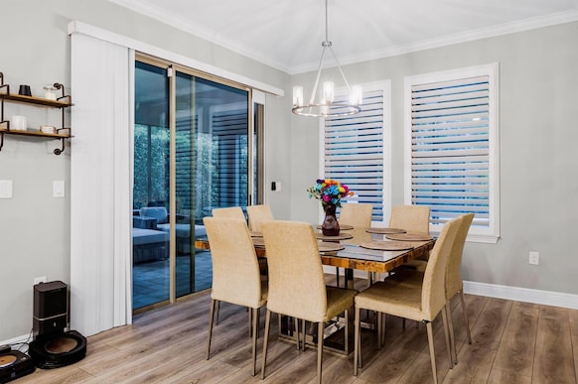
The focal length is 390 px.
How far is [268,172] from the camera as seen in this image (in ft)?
16.8

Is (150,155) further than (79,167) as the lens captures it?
Yes

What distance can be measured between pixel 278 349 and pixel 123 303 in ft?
4.68

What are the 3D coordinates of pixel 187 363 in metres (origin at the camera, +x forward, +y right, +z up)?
(2.63, -0.67, -1.14)

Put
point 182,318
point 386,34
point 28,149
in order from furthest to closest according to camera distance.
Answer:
point 386,34, point 182,318, point 28,149

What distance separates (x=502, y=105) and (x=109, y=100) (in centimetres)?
375

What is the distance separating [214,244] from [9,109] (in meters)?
1.69

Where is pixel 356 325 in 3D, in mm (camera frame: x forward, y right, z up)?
(2446, 416, -831)

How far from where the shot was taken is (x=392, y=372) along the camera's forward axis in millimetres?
2480

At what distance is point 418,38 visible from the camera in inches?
172

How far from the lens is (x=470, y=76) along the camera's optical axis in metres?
4.20

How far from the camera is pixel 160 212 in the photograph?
149 inches

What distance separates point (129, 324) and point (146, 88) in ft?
6.93

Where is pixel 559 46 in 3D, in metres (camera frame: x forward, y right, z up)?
(3.76, 2.60, 1.40)

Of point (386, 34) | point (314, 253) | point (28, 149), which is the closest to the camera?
point (314, 253)

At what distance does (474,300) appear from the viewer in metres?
3.99

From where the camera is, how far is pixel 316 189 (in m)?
3.03

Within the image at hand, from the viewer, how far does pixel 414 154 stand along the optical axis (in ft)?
14.9

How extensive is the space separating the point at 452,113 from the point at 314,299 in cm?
300

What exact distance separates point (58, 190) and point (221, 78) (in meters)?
2.13

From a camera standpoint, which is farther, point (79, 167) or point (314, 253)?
point (79, 167)

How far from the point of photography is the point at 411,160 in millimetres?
4559

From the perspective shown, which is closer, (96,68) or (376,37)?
(96,68)
